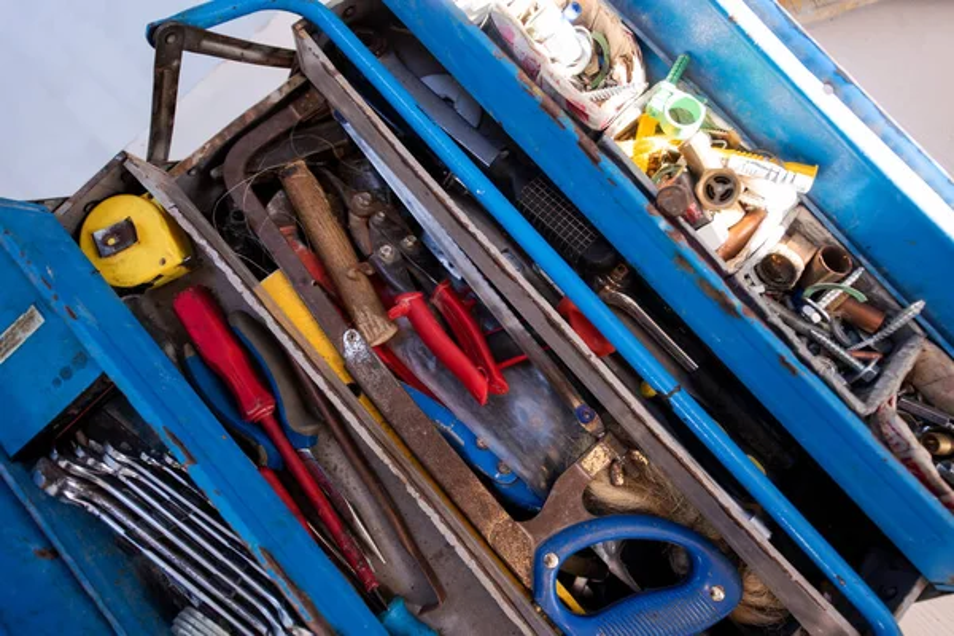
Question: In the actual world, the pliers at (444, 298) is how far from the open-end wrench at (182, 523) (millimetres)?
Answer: about 216 millimetres

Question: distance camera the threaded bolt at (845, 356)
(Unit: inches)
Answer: about 25.2 inches

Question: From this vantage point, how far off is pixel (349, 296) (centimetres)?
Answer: about 63.9 centimetres

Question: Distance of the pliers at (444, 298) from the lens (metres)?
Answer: about 0.636 metres

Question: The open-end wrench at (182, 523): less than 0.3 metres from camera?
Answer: no

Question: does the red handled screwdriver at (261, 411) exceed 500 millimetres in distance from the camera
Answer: yes

